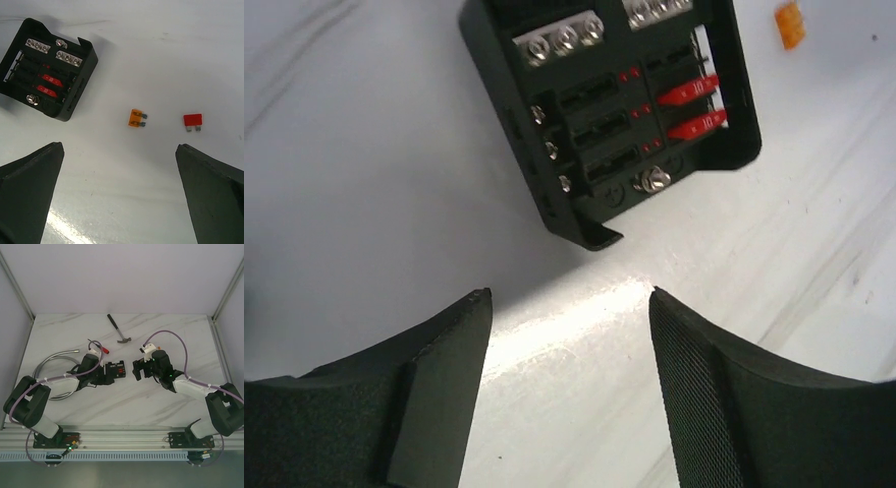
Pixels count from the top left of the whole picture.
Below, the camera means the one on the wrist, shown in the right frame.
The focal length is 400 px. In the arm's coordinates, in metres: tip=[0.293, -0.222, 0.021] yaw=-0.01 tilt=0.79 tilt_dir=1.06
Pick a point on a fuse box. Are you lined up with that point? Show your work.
Fuse box: at (620, 113)
Going straight down, the gripper lands at: (539, 283)
Offset right in the image ≈ 0.019 m
Offset up in the image ≈ 0.064 m
Image right, in the arm's axes = (cos(yaw), sin(yaw)) = (cos(-0.01), sin(-0.01)) = (1.000, -0.010)
Image up, in the arm's axes = (-sin(yaw), cos(yaw)) = (0.010, 1.000)
Move = offset right × image right + offset up × image up = 0.019 × (1.000, -0.010) + 0.064 × (0.010, 1.000) = (0.020, 0.064) m
Target = tip + move = (0.293, -0.222) + (0.020, 0.064) = (0.313, -0.158) m
Length of the move = √(0.020² + 0.064²) = 0.067 m
Lined up (within 0.02 m)? 0.067 ≥ 0.02, so no
